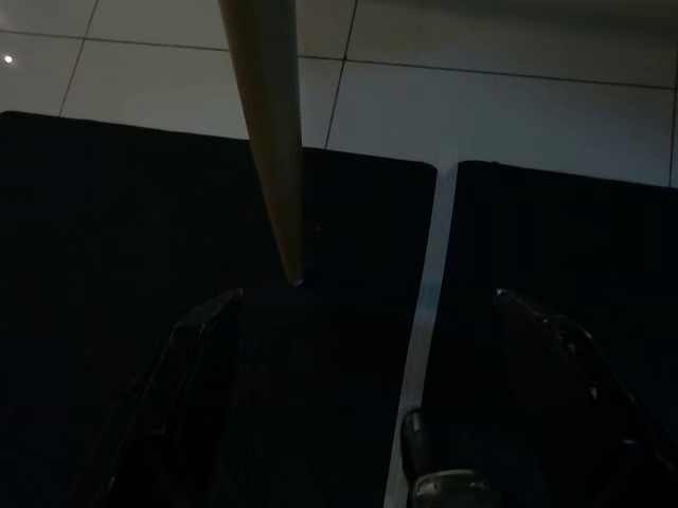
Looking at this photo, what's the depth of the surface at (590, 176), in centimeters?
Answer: 70.8 cm
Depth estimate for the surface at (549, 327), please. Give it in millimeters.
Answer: 86 mm
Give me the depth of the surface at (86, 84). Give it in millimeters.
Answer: 832 mm
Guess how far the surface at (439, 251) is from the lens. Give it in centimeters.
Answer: 68.4 cm
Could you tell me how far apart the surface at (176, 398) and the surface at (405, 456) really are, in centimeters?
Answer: 59.2 cm
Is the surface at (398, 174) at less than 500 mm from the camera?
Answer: no
